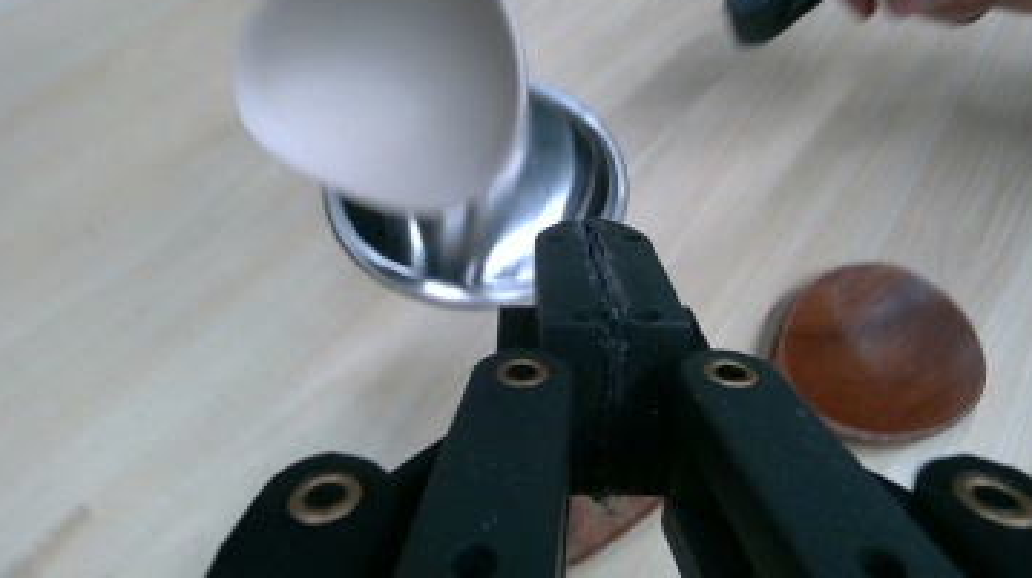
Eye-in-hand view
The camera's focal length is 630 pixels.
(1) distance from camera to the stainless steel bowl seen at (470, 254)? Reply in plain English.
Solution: About 28.2 cm.
